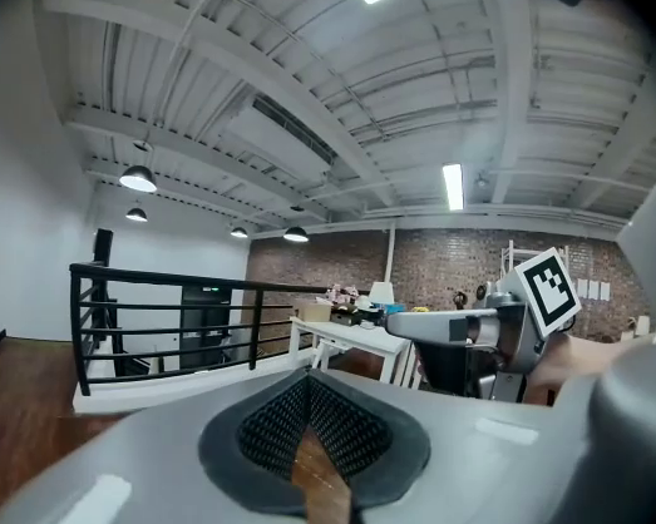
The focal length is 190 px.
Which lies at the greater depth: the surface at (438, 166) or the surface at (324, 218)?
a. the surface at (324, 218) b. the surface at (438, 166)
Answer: a
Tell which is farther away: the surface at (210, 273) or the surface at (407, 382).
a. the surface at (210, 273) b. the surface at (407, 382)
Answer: a
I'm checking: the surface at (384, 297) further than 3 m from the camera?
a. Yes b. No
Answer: b
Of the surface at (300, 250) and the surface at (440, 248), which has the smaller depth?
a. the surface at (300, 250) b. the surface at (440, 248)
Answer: b
